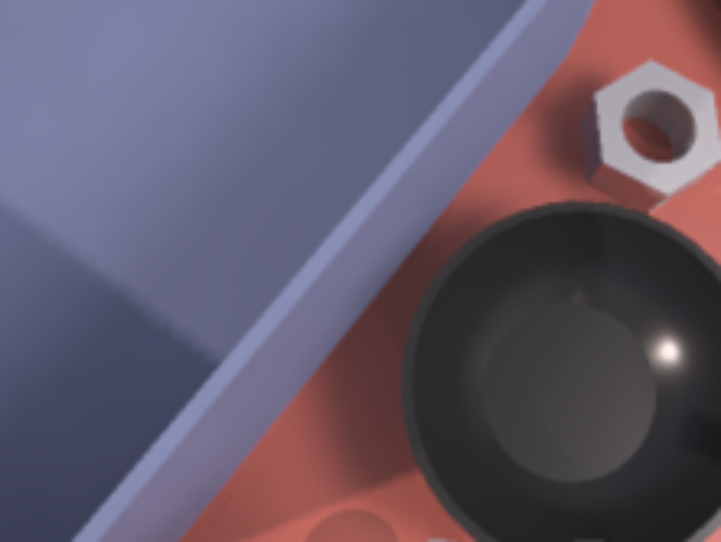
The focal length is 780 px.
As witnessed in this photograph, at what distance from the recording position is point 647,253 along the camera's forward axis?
0.218 metres

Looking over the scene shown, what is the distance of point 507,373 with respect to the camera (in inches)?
8.99

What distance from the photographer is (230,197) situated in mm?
246

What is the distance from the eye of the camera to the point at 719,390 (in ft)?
0.692

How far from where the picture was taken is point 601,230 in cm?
21.8

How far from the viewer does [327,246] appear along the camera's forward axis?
6.34 inches
